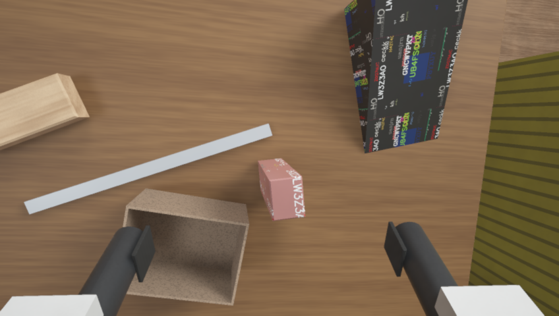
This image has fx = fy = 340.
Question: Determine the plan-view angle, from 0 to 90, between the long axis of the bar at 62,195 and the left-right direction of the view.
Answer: 17 degrees

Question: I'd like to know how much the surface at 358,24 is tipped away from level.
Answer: 90 degrees

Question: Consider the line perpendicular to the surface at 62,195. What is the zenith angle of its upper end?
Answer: 0 degrees

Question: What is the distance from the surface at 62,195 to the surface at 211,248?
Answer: 5 inches

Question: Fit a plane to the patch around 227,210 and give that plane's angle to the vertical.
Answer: 0 degrees

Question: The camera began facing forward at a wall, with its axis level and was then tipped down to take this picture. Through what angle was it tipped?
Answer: 79 degrees

